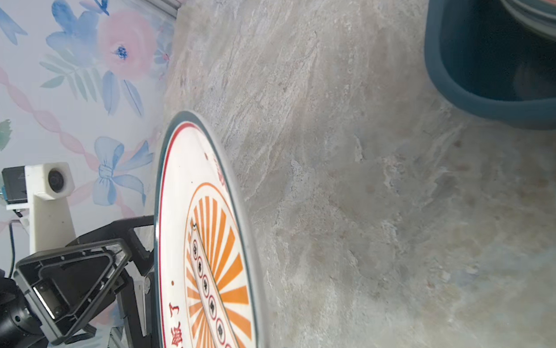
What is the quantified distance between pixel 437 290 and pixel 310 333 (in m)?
0.124

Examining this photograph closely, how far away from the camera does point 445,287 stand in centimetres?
21.3

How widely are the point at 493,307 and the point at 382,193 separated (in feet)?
0.350

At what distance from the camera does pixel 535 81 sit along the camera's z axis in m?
0.203

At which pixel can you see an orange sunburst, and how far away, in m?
(210,291), 0.153 m

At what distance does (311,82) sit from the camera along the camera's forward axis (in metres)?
0.353

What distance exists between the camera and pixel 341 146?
30.5 cm

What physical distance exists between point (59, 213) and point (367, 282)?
0.287 metres

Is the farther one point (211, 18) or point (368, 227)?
point (211, 18)

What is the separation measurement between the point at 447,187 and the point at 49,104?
70.0 cm

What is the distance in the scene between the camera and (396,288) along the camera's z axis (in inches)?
9.27

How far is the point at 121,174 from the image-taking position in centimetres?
67.8

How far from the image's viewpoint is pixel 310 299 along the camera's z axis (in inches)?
11.35

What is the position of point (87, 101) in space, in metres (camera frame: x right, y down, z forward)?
(-0.408, -0.141, 0.640)

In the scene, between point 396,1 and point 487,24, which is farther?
point 396,1

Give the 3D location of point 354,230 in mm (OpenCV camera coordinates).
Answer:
(68, 49, 273)

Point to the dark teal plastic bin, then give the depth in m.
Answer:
(456, 87), 0.169 m

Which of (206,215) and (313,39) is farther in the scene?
(313,39)

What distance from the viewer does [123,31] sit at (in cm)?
69.4
